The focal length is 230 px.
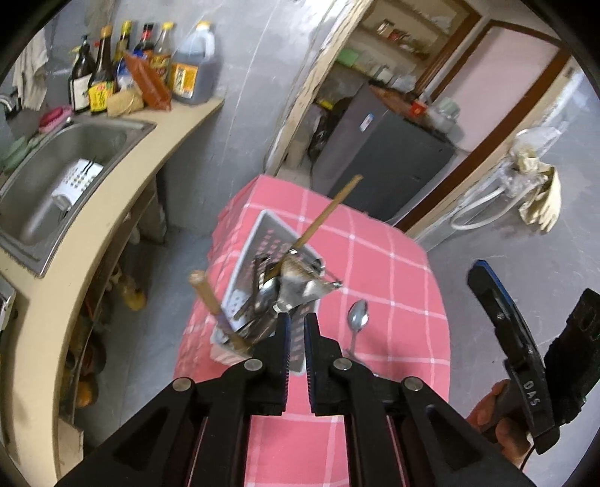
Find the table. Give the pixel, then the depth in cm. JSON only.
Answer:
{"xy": [394, 270], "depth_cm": 44.2}

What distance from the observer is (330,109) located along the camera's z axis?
1.477m

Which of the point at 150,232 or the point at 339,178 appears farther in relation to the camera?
the point at 339,178

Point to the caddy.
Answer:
(259, 259)

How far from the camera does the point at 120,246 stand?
58.6 centimetres

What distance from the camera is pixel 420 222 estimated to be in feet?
3.088

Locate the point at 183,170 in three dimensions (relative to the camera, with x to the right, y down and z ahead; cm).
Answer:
(-44.5, -36.2, 78.8)

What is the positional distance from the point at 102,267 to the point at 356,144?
3.977 feet

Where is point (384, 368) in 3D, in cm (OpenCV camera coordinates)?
(15.1, 18.2, 34.3)

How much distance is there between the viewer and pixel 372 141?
95.5 centimetres

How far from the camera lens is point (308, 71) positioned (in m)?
0.475

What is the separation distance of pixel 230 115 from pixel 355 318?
67.2cm

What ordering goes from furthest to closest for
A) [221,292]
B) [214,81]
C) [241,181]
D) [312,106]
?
[312,106]
[241,181]
[214,81]
[221,292]

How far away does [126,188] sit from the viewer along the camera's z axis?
0.305 metres

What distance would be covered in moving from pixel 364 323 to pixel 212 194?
0.808 meters

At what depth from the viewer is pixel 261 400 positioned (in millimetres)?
65

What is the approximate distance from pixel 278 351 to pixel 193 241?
114.0cm

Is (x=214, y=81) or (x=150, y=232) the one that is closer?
(x=214, y=81)

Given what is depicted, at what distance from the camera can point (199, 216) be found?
39.99 inches
